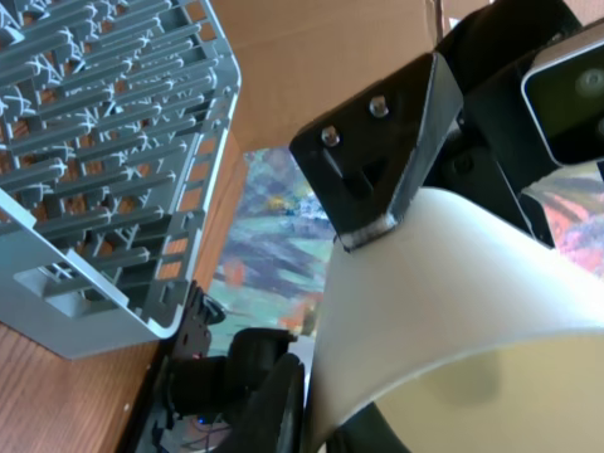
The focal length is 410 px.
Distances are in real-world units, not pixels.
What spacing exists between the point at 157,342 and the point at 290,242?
56.1cm

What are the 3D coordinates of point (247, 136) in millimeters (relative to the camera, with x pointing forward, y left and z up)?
(864, 114, 189)

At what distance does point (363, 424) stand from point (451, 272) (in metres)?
0.032

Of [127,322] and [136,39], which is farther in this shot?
[136,39]

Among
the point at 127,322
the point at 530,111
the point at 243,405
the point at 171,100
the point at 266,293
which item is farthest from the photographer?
the point at 266,293

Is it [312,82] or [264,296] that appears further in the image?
[264,296]

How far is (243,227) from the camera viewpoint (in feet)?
3.314

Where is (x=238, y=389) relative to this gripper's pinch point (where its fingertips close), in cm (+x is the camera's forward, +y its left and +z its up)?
(30.7, 6.4, -12.6)

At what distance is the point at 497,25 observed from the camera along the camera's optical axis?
7.68 inches

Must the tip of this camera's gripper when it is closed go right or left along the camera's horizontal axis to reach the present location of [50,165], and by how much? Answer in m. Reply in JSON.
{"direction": "left", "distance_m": 0.183}

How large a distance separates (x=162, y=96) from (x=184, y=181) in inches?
6.56

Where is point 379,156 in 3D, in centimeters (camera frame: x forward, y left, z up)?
(13.4, -2.6, 2.3)

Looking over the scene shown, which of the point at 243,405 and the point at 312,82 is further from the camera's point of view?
the point at 312,82

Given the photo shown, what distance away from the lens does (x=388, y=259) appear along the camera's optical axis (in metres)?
0.092

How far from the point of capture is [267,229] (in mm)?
1012

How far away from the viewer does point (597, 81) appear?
0.138 meters

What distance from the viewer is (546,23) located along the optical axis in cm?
18.5

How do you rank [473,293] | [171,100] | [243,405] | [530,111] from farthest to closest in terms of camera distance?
[171,100]
[243,405]
[530,111]
[473,293]

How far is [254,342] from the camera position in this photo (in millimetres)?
429

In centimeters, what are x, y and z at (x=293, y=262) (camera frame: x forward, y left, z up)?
(106.6, 2.0, -9.3)

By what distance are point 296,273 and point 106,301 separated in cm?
78.4

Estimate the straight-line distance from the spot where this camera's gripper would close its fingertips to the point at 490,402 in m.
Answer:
0.057

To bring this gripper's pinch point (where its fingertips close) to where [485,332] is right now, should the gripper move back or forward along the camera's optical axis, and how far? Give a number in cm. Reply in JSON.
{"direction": "back", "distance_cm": 3.6}

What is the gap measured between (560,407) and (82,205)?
439mm

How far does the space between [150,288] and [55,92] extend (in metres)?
0.221

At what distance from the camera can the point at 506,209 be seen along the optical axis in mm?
164

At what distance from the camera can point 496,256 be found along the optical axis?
7.8 centimetres
